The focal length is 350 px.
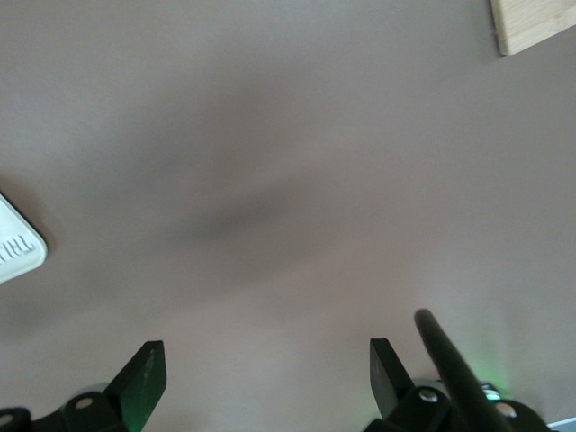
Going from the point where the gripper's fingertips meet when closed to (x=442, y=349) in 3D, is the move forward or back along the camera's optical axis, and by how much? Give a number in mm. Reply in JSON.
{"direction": "back", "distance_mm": 50}

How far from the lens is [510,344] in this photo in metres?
0.554

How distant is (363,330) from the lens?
0.528m

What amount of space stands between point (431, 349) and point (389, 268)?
36.8cm

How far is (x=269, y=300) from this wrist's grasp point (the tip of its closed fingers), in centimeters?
33.6

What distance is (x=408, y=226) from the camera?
0.442m

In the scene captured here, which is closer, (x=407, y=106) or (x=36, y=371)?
(x=407, y=106)

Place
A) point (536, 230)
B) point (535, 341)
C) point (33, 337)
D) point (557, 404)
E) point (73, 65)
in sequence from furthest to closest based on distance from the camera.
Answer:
point (557, 404)
point (535, 341)
point (33, 337)
point (536, 230)
point (73, 65)

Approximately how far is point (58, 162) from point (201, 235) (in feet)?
0.586

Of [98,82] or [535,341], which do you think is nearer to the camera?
[98,82]

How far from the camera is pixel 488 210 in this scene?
0.434m

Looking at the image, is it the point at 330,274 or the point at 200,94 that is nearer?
the point at 200,94

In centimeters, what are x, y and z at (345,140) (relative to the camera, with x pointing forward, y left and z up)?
(38.7, -6.1, 8.5)

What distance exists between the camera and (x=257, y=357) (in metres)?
0.550

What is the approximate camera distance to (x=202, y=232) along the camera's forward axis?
0.438 meters

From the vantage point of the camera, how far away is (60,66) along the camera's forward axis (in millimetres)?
343

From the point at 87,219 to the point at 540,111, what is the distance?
538mm

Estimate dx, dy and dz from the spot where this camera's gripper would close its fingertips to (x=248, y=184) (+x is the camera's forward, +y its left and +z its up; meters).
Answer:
(0.245, 0.037, 0.098)

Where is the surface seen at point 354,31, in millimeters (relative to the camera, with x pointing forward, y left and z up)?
(335, -62, 181)

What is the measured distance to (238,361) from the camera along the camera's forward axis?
1.815 feet

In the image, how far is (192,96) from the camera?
0.360m

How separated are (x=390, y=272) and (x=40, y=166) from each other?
450mm

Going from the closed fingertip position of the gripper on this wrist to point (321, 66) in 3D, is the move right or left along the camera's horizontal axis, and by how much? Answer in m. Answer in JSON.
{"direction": "right", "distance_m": 0.043}

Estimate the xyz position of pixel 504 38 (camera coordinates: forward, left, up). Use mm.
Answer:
(334, -207, 174)

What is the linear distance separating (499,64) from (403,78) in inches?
3.85

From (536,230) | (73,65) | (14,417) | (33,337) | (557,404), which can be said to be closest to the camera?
(14,417)

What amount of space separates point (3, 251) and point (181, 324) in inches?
9.71
